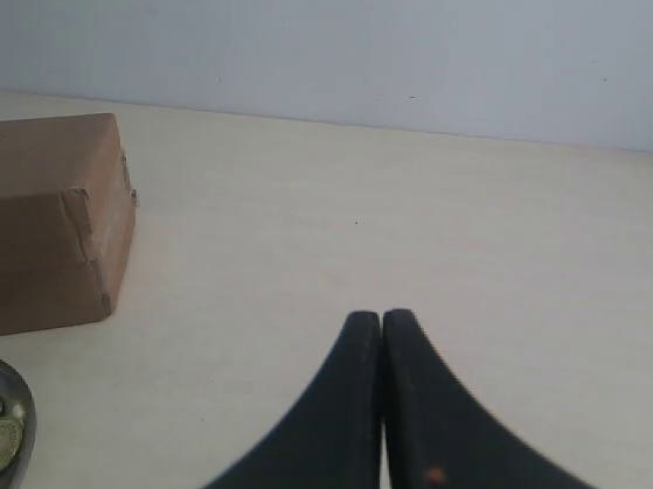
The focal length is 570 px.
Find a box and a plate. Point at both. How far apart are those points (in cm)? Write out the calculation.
Box: at (58, 222), depth ≈ 35.5 cm
Plate: at (21, 437), depth ≈ 29.5 cm
Offset in the image plane ≈ 10.7 cm
Depth offset = 35.5 - 29.5 = 6.0 cm
Straight-line distance = √(offset in the image plane² + depth offset²) = √(10.7² + 6.0²) = 12.3 cm
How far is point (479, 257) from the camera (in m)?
0.474
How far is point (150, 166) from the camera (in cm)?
59.4
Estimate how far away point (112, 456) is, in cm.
30.8
